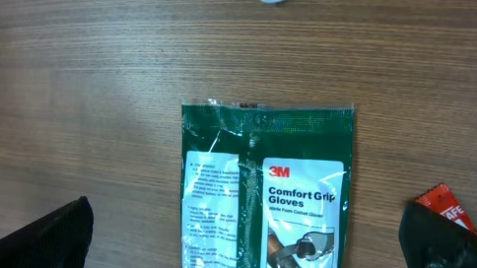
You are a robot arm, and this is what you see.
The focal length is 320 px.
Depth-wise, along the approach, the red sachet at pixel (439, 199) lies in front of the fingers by 0.105 metres.
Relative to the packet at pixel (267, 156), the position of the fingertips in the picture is lower.
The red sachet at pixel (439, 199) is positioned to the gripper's right.
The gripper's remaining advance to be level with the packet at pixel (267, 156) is 0.136 metres.
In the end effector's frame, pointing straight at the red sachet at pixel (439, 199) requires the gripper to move down.
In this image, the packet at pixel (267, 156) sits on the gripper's right.
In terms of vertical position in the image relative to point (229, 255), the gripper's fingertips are further up.
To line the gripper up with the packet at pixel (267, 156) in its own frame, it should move 0.016 metres right and 0.072 metres down.
